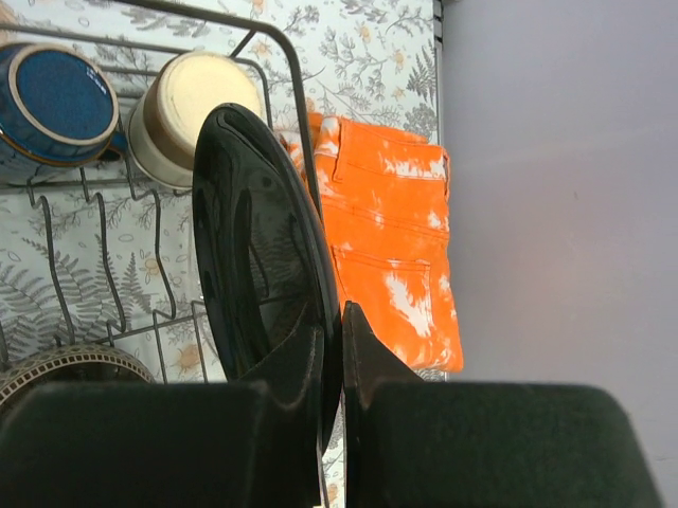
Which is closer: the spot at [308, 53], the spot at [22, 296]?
The spot at [22, 296]
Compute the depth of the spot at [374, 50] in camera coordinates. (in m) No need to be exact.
0.48 m
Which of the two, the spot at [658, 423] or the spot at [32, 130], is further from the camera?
The spot at [658, 423]
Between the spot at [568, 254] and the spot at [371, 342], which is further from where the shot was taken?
The spot at [568, 254]
